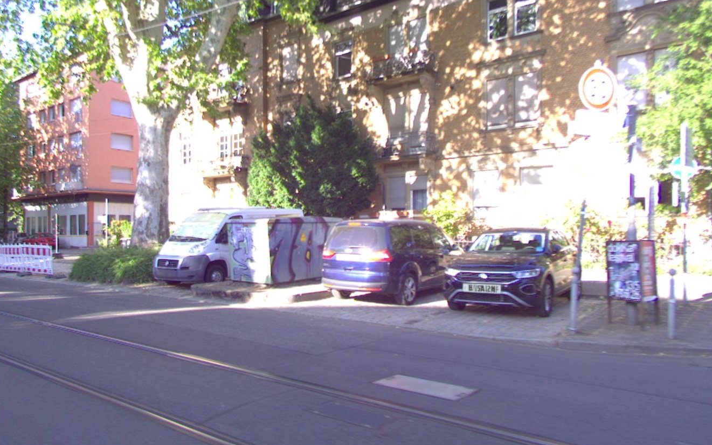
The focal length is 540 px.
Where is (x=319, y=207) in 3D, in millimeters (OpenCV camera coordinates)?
(-1567, -608, 22390)

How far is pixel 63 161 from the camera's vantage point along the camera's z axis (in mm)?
43731

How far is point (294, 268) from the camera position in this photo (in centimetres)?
1285

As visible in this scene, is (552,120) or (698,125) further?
(552,120)

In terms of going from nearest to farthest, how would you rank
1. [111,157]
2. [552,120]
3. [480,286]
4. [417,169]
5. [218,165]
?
1. [480,286]
2. [552,120]
3. [417,169]
4. [218,165]
5. [111,157]

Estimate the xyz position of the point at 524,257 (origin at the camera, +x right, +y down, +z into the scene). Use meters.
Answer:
(2.96, 0.60, 10.03)

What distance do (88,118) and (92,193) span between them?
6115 mm

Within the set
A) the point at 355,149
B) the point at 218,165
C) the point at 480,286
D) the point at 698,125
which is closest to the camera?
the point at 480,286

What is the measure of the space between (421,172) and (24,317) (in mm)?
17978

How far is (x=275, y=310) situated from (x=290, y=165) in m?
12.8

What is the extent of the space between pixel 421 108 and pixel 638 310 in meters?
16.2

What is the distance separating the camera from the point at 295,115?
81.4 ft

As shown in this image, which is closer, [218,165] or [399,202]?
[399,202]

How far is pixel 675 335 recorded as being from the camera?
782cm

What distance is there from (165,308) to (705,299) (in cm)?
1076

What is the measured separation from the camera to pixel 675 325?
28.3ft

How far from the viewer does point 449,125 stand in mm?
23828

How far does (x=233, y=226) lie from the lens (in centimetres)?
1268

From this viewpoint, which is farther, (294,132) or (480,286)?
(294,132)

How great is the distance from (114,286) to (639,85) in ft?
60.9

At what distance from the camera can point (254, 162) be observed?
24520 mm

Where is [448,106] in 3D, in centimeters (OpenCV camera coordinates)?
(390, -488, 2389)

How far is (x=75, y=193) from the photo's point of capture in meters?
42.6
